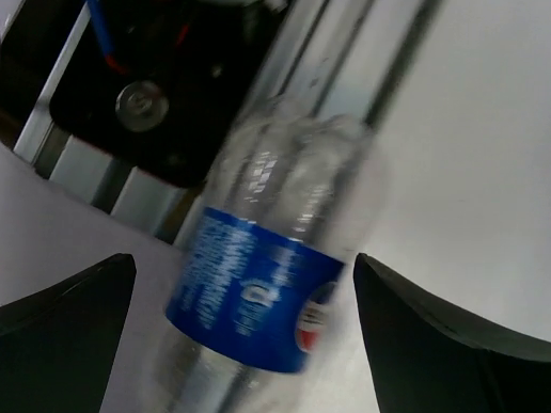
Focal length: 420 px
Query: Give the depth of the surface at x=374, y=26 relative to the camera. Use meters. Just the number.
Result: 0.187
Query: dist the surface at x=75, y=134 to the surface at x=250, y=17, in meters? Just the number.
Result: 0.090
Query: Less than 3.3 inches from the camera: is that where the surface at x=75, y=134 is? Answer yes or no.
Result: No
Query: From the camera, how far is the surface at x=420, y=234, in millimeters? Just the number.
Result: 188
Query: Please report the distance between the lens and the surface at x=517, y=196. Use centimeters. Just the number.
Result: 19.1
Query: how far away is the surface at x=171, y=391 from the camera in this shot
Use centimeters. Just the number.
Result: 17.3
